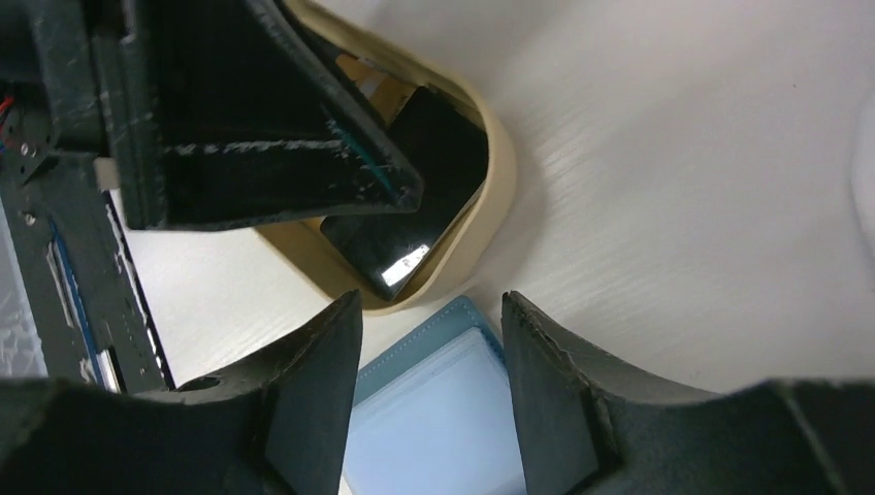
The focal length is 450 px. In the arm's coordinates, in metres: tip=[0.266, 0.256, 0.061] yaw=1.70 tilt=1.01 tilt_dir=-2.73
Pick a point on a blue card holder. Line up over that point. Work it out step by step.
Blue card holder: pixel (432, 446)
Spot straight below the gripper: (480, 293)
Gap right in the picture ≈ -0.022 m
Gap up in the picture ≈ -0.070 m
Picture right, in the arm's axes = (cos(yaw), sin(yaw)) = (cos(1.70), sin(1.70)) = (-0.129, 0.992)
Picture up, in the arm's axes = (-sin(yaw), cos(yaw)) = (-0.992, -0.129)
Move = gap right · picture right + gap up · picture up = -0.022 · (-0.129, 0.992) + (-0.070) · (-0.992, -0.129) = (0.072, -0.013) m
Goal = tip + move = (0.266, 0.256) + (0.072, -0.013) = (0.338, 0.243) m
Distance to move = √(0.072² + (-0.013)²) = 0.073 m
Lined up to begin with (within 0.02 m)? 0.073 ≥ 0.02, so no
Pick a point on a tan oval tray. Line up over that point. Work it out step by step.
Tan oval tray: pixel (296, 239)
Spot straight below the gripper: (480, 293)
Gap right in the picture ≈ -0.079 m
Gap up in the picture ≈ 0.024 m
Picture right, in the arm's axes = (cos(yaw), sin(yaw)) = (cos(1.70), sin(1.70)) = (-0.129, 0.992)
Picture up, in the arm's axes = (-sin(yaw), cos(yaw)) = (-0.992, -0.129)
Move = gap right · picture right + gap up · picture up = -0.079 · (-0.129, 0.992) + 0.024 · (-0.992, -0.129) = (-0.014, -0.081) m
Goal = tip + move = (0.266, 0.256) + (-0.014, -0.081) = (0.252, 0.175) m
Distance to move = √((-0.014)² + (-0.081)²) = 0.082 m
Lined up to begin with (within 0.02 m)? 0.082 ≥ 0.02, so no
